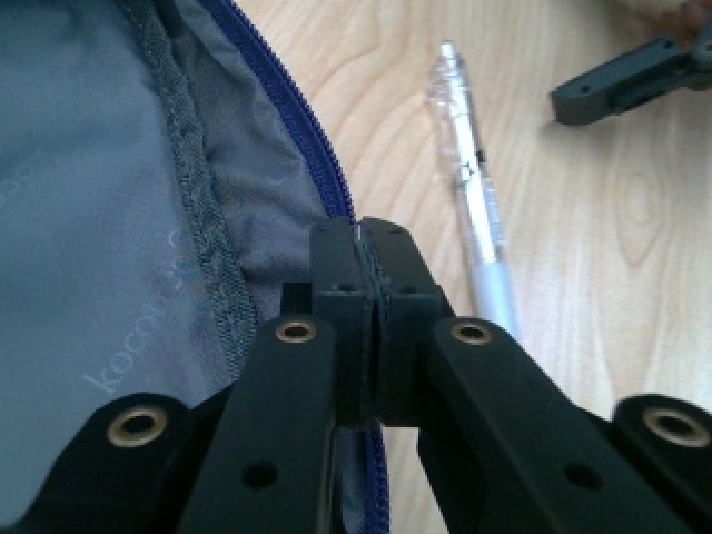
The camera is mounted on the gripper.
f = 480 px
If I'm looking through this camera, how far away is the blue zipper near <314, 136>?
Roughly 14.6 cm.
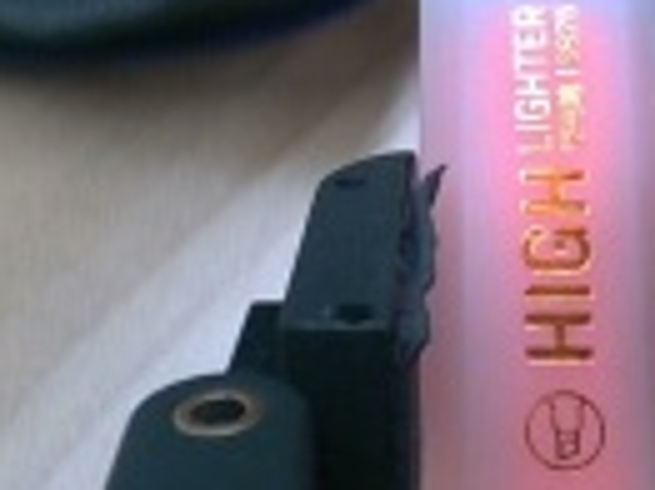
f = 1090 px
If I'm looking through this camera, how far away is the highlighter near <552, 392>?
Roughly 9.3 cm.
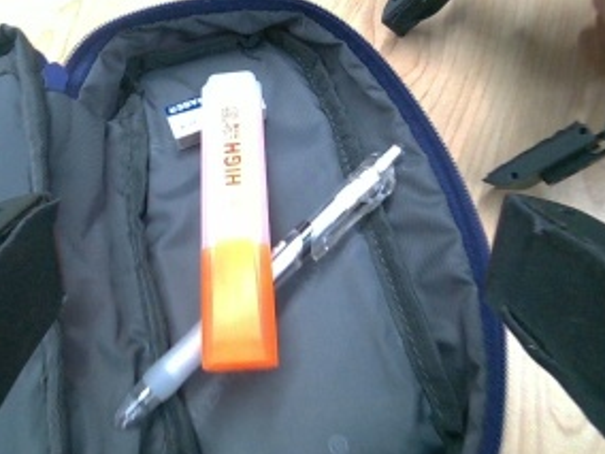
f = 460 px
If I'm looking through this camera, how far away is the spot at pixel <582, 367>?
Roughly 7.7 cm.
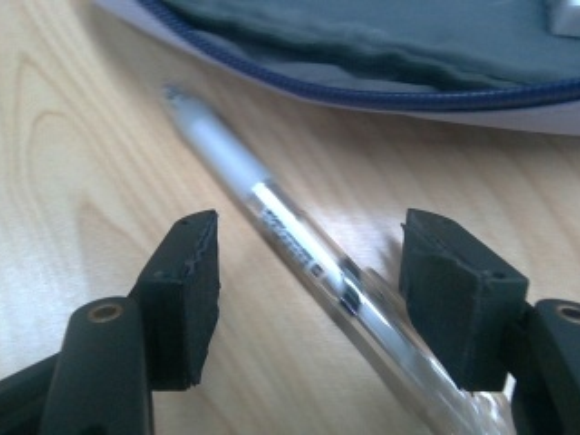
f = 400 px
If I'm looking through this camera, how far away is the spot at pixel <388, 403>?
Roughly 9.9 cm.
